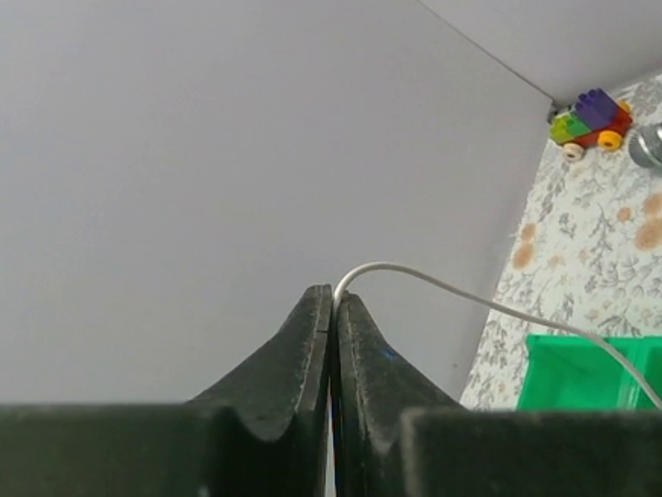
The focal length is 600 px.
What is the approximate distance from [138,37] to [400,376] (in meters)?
0.709

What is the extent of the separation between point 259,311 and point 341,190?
19.3 centimetres

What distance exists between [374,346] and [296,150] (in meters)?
0.682

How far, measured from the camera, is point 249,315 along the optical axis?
719mm

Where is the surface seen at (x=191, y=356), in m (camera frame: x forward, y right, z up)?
(0.688, -0.160, -0.124)

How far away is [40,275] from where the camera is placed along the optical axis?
2.082ft

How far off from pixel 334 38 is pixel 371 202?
9.14 inches

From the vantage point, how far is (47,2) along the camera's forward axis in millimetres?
661

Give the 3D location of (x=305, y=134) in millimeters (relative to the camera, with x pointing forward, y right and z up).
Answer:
(776, -33, 150)

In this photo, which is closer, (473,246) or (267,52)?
(267,52)

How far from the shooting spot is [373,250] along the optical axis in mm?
795

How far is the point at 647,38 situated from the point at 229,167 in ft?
1.873

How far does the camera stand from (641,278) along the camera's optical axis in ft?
2.051

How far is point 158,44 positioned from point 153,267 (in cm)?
26.8

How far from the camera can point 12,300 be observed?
0.621 m

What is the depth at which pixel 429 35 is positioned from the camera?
0.874m

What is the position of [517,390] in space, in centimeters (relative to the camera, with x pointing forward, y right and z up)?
(71.1, 22.3, -16.9)

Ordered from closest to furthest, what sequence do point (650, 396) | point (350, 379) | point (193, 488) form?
point (193, 488) < point (350, 379) < point (650, 396)

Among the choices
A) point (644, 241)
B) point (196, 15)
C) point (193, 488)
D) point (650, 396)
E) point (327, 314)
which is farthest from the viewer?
point (196, 15)

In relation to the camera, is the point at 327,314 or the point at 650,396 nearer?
the point at 327,314

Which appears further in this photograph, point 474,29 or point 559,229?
point 474,29

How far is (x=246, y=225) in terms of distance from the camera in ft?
2.398

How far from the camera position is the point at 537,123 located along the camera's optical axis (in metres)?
0.934
